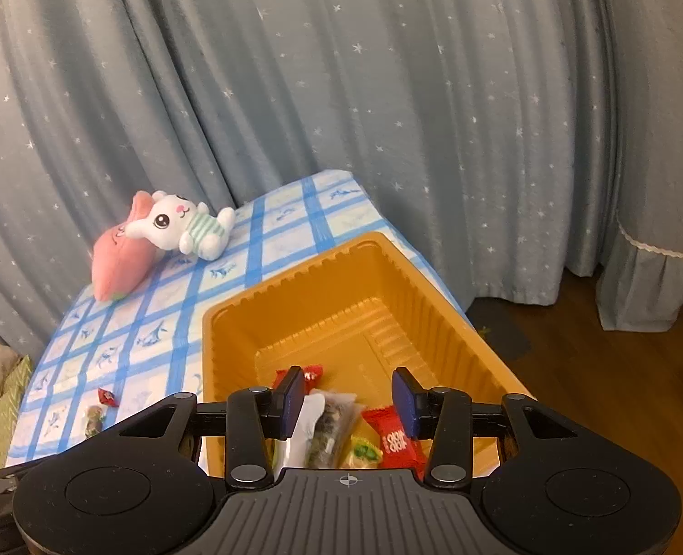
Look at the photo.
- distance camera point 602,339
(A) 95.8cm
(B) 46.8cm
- (A) 95.8cm
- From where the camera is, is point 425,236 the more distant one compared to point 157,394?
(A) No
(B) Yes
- (B) Yes
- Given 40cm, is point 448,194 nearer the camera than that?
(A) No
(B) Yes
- (A) No
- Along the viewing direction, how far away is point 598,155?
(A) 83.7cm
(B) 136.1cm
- (A) 83.7cm
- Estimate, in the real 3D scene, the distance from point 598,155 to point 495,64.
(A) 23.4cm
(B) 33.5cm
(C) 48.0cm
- (C) 48.0cm
